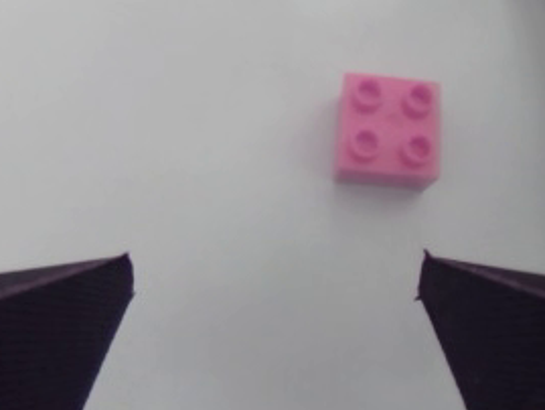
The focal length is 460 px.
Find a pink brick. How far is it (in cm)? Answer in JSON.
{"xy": [390, 128], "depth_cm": 13.5}
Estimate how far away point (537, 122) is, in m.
0.154
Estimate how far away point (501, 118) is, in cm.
15.5
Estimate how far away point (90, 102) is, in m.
0.165
